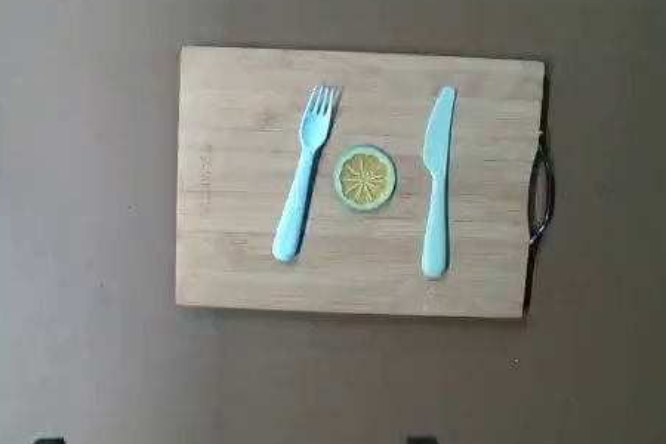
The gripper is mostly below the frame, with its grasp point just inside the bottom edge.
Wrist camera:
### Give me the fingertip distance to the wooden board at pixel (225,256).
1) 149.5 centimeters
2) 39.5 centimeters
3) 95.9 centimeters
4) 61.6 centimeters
2

